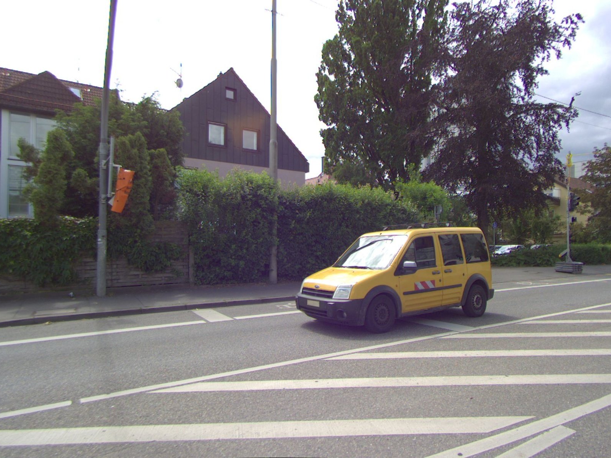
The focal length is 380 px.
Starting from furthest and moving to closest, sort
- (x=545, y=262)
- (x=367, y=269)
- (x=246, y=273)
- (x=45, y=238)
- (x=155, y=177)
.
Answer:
(x=545, y=262), (x=246, y=273), (x=155, y=177), (x=45, y=238), (x=367, y=269)

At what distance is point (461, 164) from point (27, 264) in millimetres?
25212

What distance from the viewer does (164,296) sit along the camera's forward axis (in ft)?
30.1

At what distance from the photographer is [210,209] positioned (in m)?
11.2

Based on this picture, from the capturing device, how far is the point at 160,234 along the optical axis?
36.0 feet

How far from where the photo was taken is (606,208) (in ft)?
116

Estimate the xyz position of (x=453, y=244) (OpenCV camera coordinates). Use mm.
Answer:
(2893, 285, 7534)

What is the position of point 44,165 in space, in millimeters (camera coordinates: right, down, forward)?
(-6411, -1507, 8883)

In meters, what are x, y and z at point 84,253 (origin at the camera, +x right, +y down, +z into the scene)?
(-6.27, 0.68, 10.31)

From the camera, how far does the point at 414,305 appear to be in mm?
6756

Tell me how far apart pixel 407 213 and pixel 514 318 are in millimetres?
8757

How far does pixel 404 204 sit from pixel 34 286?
13149 mm

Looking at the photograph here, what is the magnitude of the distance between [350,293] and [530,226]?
149 feet

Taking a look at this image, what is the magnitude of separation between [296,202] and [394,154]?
956 inches

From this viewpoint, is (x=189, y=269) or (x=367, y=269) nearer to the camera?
(x=367, y=269)

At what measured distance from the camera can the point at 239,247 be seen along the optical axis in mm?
11812

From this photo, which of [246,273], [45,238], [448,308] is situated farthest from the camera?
[246,273]

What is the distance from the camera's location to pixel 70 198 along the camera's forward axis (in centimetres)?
1180

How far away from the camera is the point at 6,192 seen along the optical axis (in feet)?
54.1

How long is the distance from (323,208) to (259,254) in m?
2.88

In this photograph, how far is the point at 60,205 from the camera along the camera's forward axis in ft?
39.0

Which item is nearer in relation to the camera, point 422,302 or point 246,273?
point 422,302

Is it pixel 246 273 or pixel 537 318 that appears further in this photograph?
pixel 246 273
